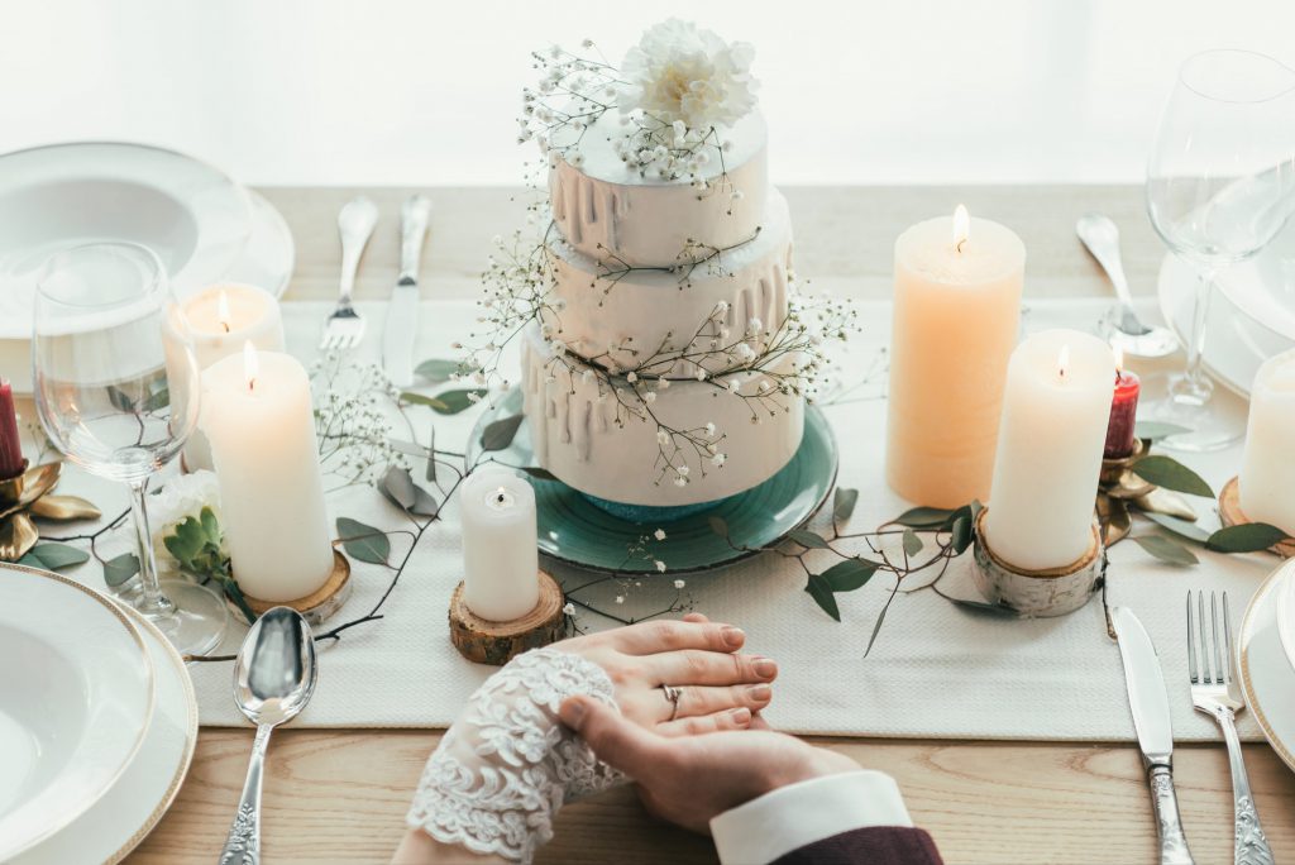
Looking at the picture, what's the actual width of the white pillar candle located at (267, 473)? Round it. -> 6 centimetres
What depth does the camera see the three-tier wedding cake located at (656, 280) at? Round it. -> 138 centimetres
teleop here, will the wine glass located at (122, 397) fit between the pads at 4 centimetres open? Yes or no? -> no
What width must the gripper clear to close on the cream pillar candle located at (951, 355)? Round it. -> 7 centimetres
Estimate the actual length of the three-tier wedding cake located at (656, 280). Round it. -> 29 centimetres
